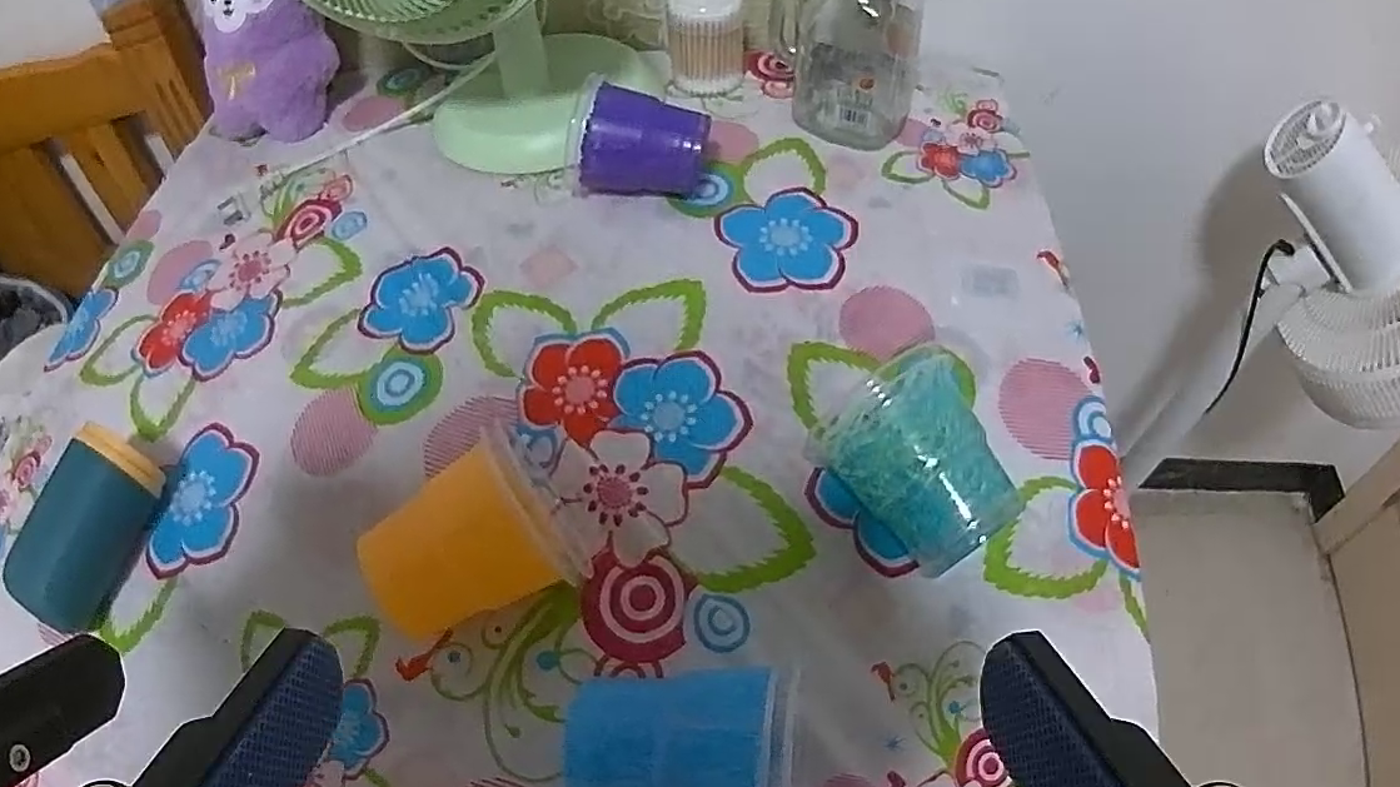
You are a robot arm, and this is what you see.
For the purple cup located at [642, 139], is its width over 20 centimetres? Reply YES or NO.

NO

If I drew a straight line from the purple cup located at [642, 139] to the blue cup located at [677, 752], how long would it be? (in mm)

Roughly 345 millimetres

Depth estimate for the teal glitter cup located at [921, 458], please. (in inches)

Roughly 11.8 inches

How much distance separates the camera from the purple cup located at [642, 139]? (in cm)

Roughly 44.3 centimetres

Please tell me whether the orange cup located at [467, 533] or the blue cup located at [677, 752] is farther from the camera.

The orange cup

